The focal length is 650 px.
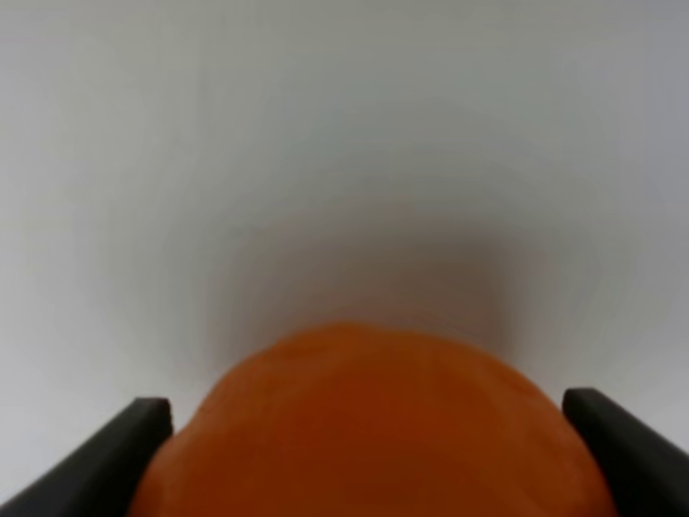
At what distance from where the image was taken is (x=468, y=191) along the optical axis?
0.136m

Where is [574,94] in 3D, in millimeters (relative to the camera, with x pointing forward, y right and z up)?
(132, 46, 34)

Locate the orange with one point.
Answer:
[367, 431]

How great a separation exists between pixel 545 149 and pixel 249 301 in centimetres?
7.0

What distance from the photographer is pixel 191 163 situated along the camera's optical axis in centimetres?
13.1

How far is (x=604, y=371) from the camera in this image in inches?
5.88

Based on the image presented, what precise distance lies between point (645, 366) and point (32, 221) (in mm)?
137

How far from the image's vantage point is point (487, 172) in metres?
0.135

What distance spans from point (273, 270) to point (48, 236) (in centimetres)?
4.6

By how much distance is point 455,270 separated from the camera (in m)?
0.141

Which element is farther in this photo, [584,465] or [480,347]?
[480,347]

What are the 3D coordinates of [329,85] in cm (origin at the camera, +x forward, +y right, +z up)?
(12.9, -0.3, 3.5)

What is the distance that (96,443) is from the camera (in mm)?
102

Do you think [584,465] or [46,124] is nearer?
[584,465]

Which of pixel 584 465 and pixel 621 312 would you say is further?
pixel 621 312

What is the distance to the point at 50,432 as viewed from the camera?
0.146 metres

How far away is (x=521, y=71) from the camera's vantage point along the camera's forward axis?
0.130m
